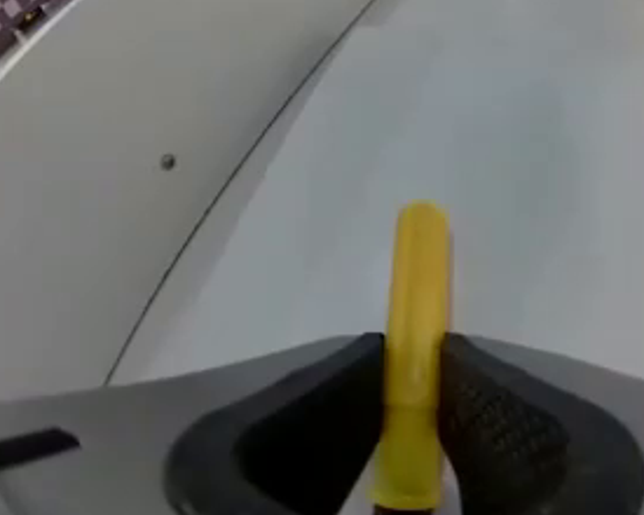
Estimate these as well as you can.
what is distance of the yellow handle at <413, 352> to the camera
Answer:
Approximately 4 inches
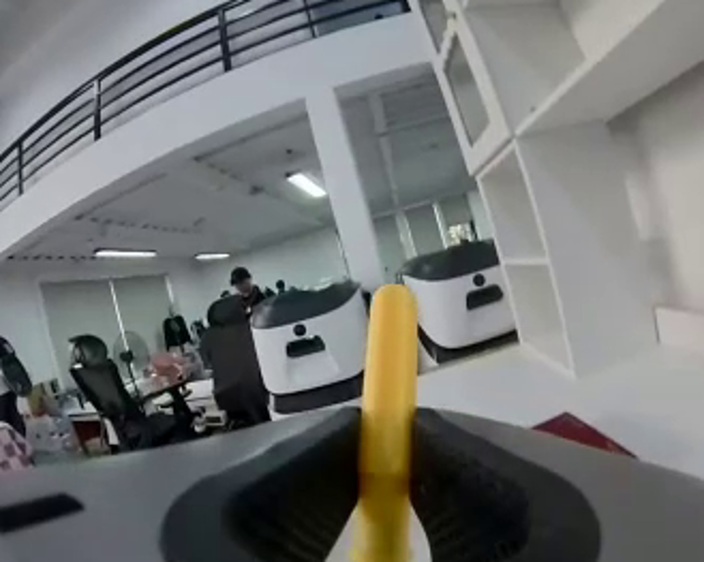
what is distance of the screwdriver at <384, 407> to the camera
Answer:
Approximately 4 inches
